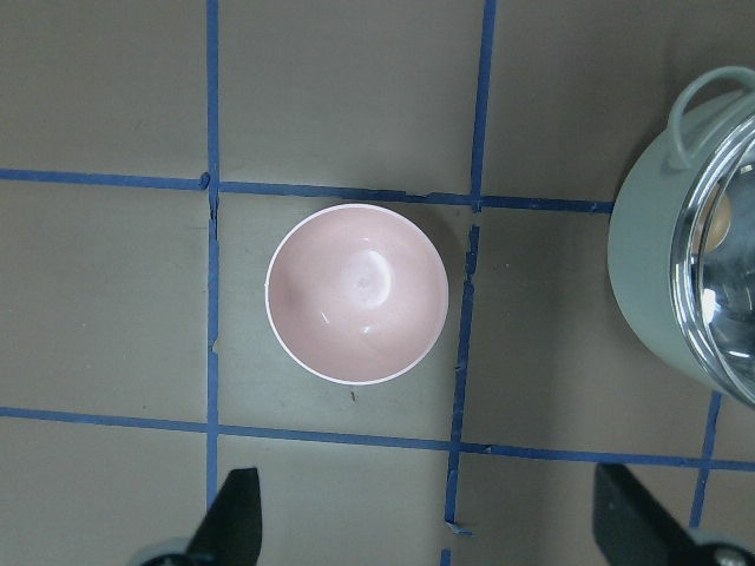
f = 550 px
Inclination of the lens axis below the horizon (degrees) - 80°
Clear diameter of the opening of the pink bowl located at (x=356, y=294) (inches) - 5.5 inches
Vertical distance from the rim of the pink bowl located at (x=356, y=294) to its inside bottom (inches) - 2.4 inches
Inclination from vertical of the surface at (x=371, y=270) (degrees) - 89°
